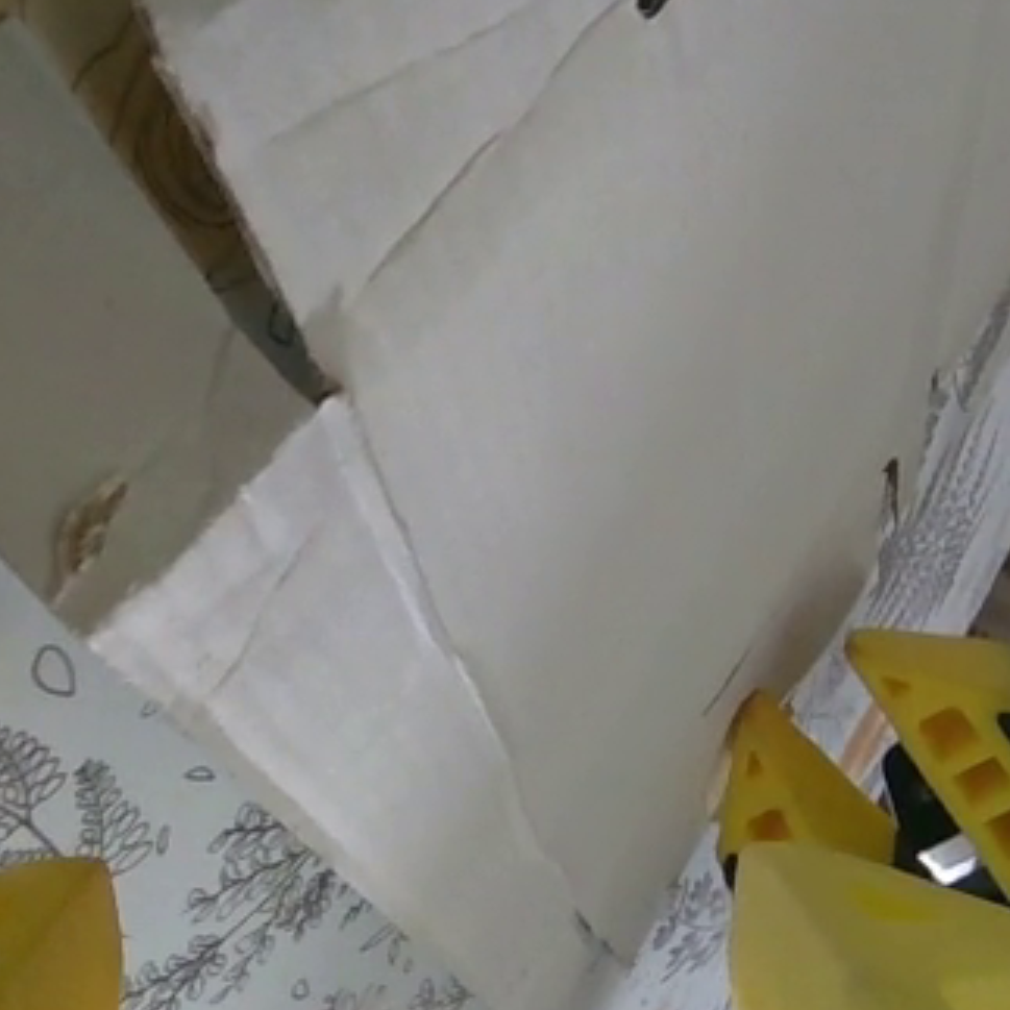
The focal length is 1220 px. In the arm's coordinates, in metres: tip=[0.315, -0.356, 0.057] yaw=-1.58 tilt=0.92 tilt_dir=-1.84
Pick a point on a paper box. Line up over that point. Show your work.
Paper box: at (639, 70)
Where the gripper would land: (103, 685)
Offset right in the image ≈ 0.085 m
Offset up in the image ≈ 0.034 m
Image right, in the arm's axes = (cos(yaw), sin(yaw)) = (cos(-1.58), sin(-1.58)) = (-0.009, -1.000)
Image up, in the arm's axes = (-sin(yaw), cos(yaw)) = (1.000, -0.009)
Move = offset right × image right + offset up × image up = 0.085 × (-0.009, -1.000) + 0.034 × (1.000, -0.009) = (0.033, -0.085) m
Goal = tip + move = (0.315, -0.356) + (0.033, -0.085) = (0.348, -0.441) m
Length of the move = √(0.033² + (-0.085)²) = 0.091 m
Lined up before moving (within 0.02 m)? 0.091 ≥ 0.02, so no
